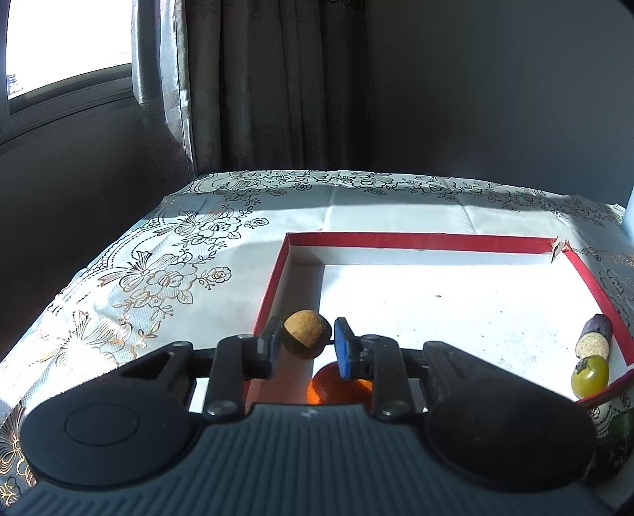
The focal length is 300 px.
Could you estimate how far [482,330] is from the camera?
8.30 inches

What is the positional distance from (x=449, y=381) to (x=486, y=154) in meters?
1.274

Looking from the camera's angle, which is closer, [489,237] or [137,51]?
[489,237]

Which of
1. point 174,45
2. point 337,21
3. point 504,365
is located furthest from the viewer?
point 337,21

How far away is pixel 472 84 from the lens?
918mm

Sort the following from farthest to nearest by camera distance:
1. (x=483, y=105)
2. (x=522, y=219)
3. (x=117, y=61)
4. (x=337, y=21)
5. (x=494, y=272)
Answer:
(x=483, y=105) → (x=337, y=21) → (x=117, y=61) → (x=522, y=219) → (x=494, y=272)

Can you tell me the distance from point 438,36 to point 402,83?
27.7cm

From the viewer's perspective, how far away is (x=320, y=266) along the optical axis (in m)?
0.293

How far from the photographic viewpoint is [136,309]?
247mm

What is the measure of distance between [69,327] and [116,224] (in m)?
0.494

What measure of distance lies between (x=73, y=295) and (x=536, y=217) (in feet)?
2.222

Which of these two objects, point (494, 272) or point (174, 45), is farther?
point (174, 45)

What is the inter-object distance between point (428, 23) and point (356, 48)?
1.089 feet

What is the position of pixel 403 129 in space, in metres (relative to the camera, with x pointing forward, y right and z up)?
(1.136, 0.399, 0.523)

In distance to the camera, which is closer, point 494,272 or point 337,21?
point 494,272

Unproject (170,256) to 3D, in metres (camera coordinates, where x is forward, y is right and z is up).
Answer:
(0.324, -0.165, -0.005)

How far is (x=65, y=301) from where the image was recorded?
0.833 feet

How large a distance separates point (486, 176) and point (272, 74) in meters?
0.960

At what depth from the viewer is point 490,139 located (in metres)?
0.995

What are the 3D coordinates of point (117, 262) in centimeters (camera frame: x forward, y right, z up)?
(31.5, -24.1, -1.2)

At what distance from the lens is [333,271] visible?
285mm

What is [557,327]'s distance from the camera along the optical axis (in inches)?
7.75

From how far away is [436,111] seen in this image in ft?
3.410
